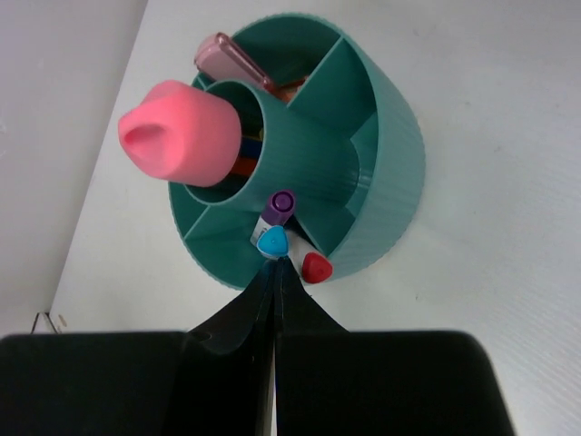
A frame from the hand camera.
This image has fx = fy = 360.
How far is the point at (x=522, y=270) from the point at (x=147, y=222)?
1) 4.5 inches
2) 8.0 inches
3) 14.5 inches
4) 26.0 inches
3)

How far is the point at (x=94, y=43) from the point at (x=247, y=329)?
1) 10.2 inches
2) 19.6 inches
2)

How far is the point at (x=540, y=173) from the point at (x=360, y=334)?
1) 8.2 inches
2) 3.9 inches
1)

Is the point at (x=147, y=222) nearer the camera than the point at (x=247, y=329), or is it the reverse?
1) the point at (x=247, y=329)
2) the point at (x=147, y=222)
1)

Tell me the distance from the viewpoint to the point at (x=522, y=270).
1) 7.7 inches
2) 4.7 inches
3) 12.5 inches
1)

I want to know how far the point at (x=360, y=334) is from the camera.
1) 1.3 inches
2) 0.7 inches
1)

